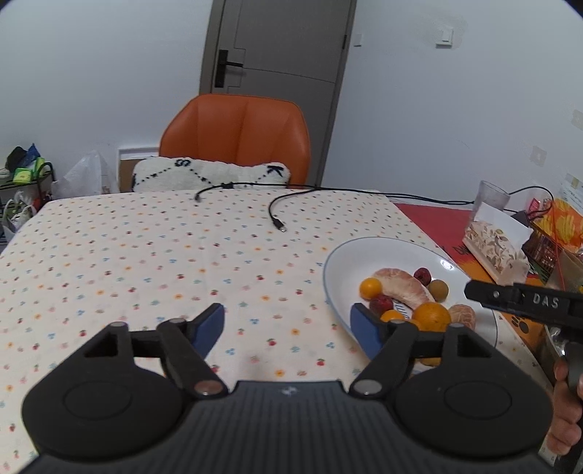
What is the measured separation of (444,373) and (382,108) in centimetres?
144.4

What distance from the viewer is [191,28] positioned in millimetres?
1104

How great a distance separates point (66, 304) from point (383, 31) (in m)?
1.68

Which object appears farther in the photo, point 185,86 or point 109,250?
point 185,86

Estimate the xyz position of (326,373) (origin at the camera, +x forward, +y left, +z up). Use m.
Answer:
(0.208, -0.031, -0.109)

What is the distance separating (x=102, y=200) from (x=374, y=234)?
18.66 inches

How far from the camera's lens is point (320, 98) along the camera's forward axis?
157.8cm

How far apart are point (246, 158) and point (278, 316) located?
685 mm

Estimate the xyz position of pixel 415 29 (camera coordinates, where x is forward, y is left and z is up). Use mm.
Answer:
(876, -595, 1012)

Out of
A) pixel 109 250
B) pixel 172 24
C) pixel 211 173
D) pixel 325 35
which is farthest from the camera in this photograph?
pixel 325 35

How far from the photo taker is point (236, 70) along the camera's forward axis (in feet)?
4.37

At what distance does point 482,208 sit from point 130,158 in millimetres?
1685

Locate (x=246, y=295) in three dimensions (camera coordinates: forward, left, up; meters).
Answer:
(0.273, 0.044, -0.053)

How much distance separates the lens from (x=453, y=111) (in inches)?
32.46

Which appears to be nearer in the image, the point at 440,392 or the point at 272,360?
the point at 440,392

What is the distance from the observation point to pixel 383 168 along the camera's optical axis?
127.6cm

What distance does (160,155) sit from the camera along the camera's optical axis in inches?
29.53

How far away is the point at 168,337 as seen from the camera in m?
0.08

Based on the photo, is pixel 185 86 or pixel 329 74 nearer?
pixel 185 86

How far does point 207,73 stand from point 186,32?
30.6cm

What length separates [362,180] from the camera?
145.1cm

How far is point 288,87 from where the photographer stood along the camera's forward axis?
1485 mm

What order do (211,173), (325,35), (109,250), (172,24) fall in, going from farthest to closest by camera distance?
(325,35) > (172,24) > (211,173) > (109,250)
